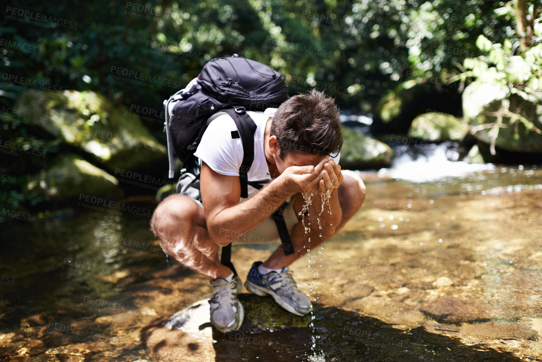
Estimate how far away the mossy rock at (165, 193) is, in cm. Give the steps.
Endpoints: (155, 197), (176, 184)
Actual span ≈ 34.2 cm
Span in the image = √((176 - 155)² + (197 - 184)²) = 25 px
Focal length ≈ 390 px
Distance from the camera = focal length · actual span / span in the image = 390 · 34.2 / 25 = 533.5 cm
